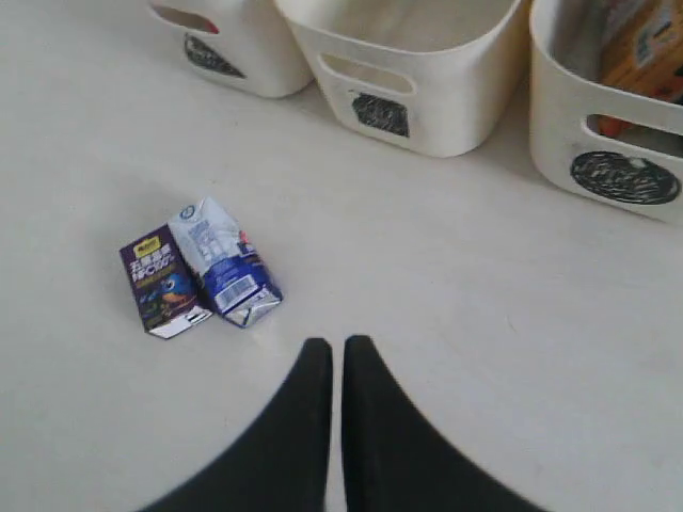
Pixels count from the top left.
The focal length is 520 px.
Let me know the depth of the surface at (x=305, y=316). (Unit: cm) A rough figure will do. 44 cm, roughly.
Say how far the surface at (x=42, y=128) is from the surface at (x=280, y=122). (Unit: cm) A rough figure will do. 29 cm
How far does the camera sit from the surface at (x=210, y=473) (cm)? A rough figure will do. Approximately 7 cm.
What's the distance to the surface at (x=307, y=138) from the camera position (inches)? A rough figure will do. Around 20 in.
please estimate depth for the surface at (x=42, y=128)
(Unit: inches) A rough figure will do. Estimated at 24 in.
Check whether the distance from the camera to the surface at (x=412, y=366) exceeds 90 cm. no
